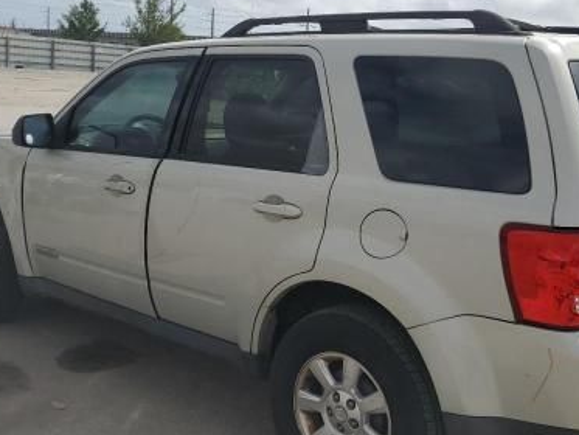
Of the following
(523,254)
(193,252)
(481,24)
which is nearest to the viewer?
(523,254)

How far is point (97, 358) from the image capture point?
448cm

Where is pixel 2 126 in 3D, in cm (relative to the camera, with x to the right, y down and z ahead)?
(-580, -183, 1586)

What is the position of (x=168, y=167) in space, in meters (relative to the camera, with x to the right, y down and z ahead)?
(-0.56, -0.23, 3.60)

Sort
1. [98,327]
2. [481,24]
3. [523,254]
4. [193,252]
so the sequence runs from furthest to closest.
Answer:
[98,327] → [193,252] → [481,24] → [523,254]

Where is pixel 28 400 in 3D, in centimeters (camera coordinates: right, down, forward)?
(-131, 92, 389)

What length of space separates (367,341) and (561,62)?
118 centimetres

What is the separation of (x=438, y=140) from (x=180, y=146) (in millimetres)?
1373

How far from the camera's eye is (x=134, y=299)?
388 centimetres

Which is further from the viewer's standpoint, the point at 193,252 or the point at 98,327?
the point at 98,327

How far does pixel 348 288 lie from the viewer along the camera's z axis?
2894mm

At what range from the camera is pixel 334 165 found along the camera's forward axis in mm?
2951

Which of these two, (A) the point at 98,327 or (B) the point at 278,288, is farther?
(A) the point at 98,327

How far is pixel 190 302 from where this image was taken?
140 inches

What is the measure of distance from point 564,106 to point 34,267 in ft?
10.5

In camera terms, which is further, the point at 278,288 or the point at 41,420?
the point at 41,420

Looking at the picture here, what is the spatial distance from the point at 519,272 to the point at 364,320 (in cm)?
63

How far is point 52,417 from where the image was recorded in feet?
12.2

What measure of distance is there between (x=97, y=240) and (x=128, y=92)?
794mm

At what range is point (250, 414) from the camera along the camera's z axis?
3.84m

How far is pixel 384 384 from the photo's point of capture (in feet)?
9.03

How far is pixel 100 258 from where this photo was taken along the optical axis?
400 cm

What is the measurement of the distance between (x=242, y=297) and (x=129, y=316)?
0.94m
